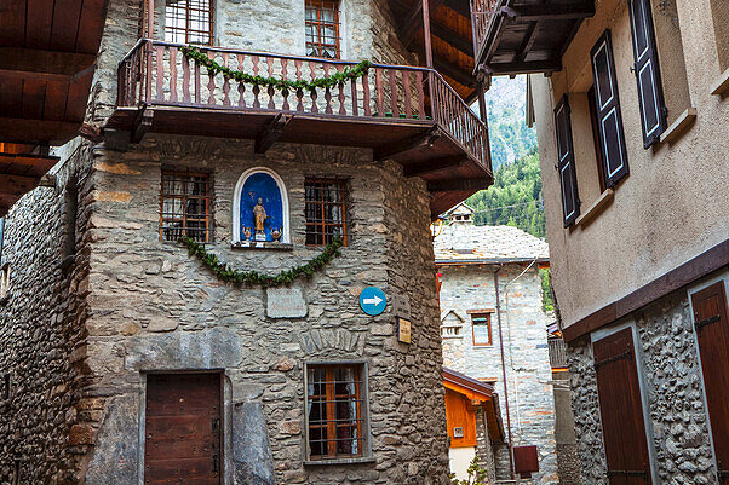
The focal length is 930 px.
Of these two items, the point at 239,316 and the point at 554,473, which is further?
the point at 554,473

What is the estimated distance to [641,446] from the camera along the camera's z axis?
8007 millimetres

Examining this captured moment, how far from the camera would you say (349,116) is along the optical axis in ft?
40.3

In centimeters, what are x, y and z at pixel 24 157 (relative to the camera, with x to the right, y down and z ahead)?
(-294, -74, 809)

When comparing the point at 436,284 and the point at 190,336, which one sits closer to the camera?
the point at 190,336

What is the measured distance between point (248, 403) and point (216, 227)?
2329mm

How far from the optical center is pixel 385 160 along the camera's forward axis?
13.4 meters

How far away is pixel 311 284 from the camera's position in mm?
12529

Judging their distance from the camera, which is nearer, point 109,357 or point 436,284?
point 109,357

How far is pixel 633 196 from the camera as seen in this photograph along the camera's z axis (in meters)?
8.03

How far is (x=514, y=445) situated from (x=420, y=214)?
41.2 ft

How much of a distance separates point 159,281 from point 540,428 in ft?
53.5

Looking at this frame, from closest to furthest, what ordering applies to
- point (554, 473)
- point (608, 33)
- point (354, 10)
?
1. point (608, 33)
2. point (354, 10)
3. point (554, 473)

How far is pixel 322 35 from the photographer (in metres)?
14.0

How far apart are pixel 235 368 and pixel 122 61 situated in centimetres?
431

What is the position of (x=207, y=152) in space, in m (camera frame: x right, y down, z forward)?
(-2.11, -1.22, 12.54)

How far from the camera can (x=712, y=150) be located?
649cm

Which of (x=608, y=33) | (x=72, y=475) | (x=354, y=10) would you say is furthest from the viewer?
(x=354, y=10)

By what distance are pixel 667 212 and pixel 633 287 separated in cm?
104

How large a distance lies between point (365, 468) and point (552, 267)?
12.1ft

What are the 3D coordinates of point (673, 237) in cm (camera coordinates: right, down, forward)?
(244, -4, 727)

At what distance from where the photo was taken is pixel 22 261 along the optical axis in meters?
14.9

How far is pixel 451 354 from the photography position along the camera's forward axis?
26.2 metres
